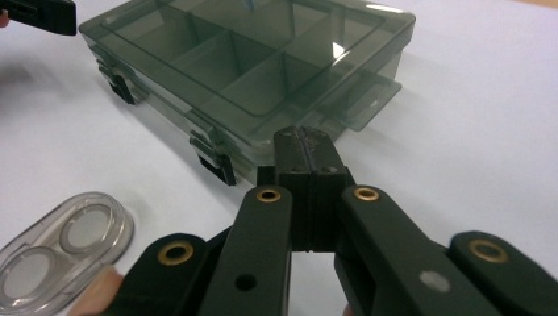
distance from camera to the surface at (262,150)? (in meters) 0.120
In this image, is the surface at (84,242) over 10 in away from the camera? No
